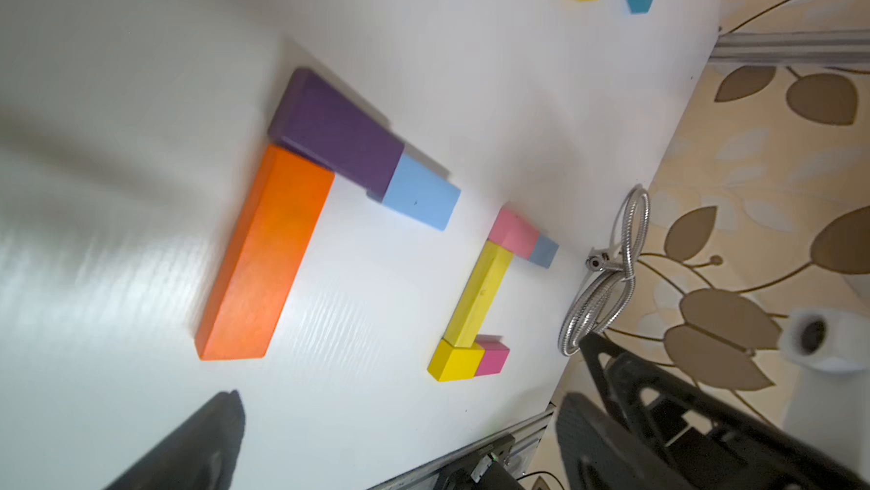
fingertip-to-purple block @ (322, 126) lateral offset (cm): 3.3 to the left
the orange block @ (283, 206) left-right relation to gripper: left
the light blue block @ (419, 195) left-right relation to gripper: right
the pink block @ (514, 234) horizontal side vs hand: right
the orange block @ (283, 206) axial distance ahead of gripper (cm): 6.3
